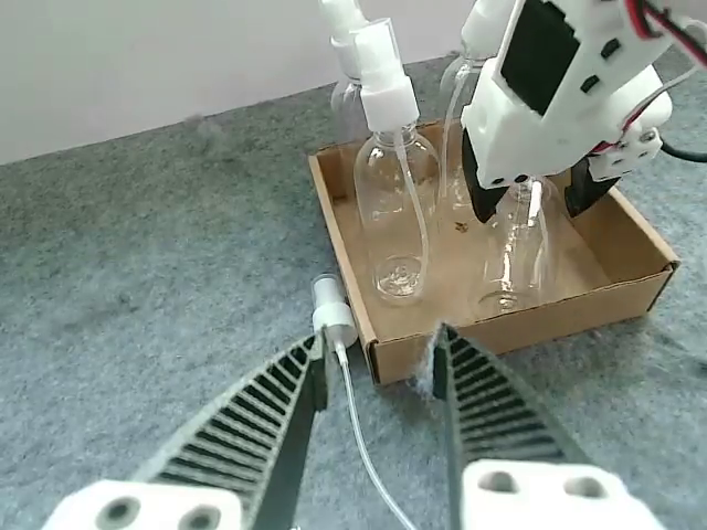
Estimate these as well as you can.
When the cardboard box at pixel (616,265) is dragged toward the photo's centre, which side of it trails, left or right?

Right.

If this photo were flipped top to bottom, which half would the part of the cardboard box at pixel (616,265) appear in, left or right?

Right.

